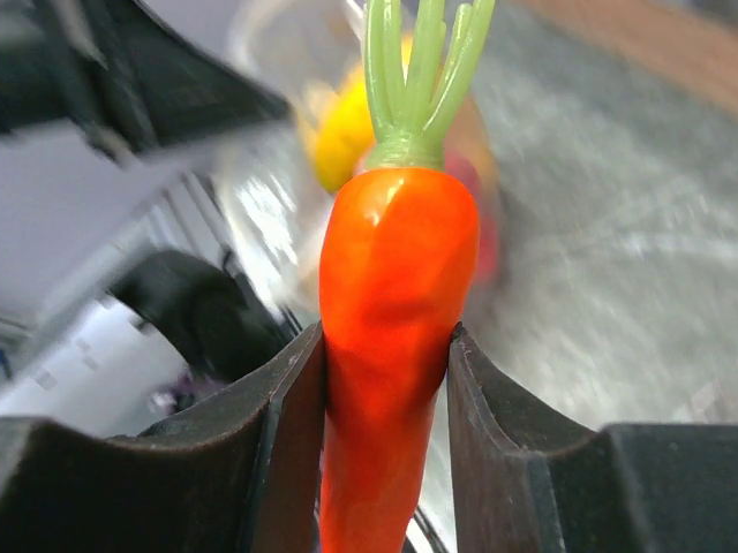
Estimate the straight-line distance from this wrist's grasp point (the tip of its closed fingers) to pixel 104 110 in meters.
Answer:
0.19

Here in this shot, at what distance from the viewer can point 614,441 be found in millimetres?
33

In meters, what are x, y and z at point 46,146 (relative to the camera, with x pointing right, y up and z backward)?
(-0.341, 0.138, -0.554)

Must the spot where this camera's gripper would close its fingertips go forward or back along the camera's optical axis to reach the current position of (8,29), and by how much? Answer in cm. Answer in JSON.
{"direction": "forward", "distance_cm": 7.8}

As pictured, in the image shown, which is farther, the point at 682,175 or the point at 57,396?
the point at 682,175

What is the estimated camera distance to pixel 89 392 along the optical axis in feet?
1.14

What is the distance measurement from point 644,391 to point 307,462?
0.31m

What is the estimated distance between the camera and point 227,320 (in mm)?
390

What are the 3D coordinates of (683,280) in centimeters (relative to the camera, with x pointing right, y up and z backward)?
(23.6, -0.3, -35.6)

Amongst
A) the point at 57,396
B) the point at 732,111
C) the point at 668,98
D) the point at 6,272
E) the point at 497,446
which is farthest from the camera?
the point at 6,272

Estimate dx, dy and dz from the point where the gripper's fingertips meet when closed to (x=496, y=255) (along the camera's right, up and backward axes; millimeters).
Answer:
(105, 36, -278)

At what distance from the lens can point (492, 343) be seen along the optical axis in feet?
1.30

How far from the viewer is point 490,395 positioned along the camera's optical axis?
0.295 feet

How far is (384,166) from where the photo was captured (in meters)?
0.13

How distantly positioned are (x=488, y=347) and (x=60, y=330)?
0.52m

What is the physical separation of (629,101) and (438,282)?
0.42m

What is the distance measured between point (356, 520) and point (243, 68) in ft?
0.85

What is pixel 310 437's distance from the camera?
0.11 meters

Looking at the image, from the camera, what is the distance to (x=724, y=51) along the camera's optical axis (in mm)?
406

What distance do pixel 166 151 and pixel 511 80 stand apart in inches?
14.78

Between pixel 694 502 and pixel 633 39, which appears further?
pixel 633 39

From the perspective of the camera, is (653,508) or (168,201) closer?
(653,508)

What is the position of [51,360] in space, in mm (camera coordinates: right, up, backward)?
(-211, -56, -349)

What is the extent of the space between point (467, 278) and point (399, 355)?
2.8 cm

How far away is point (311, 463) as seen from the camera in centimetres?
11.2

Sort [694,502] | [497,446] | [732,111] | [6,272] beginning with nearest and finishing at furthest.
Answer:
[694,502] < [497,446] < [732,111] < [6,272]

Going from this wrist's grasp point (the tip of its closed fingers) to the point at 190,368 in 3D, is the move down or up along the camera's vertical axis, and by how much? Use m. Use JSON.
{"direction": "down", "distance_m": 0.051}
